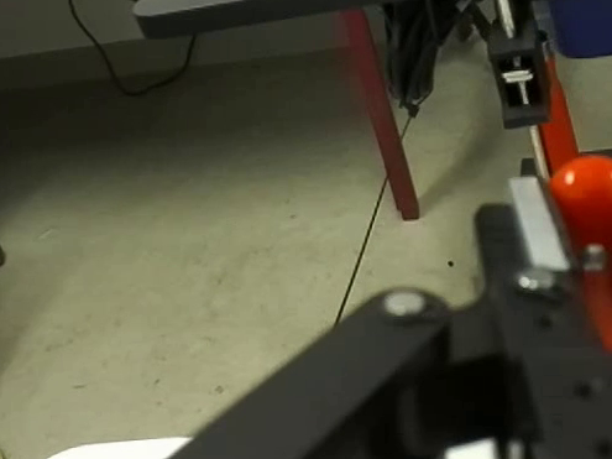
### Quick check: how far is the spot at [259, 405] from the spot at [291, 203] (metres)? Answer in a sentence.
The direct distance between the spot at [259, 405] and the spot at [291, 203] works out to 1.66 m.

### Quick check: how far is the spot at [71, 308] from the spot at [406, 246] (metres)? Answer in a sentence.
The direct distance between the spot at [71, 308] and the spot at [406, 246] works out to 0.64 m.

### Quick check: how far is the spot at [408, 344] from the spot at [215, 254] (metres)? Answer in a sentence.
The direct distance between the spot at [408, 344] and the spot at [215, 254] works out to 1.62 m.

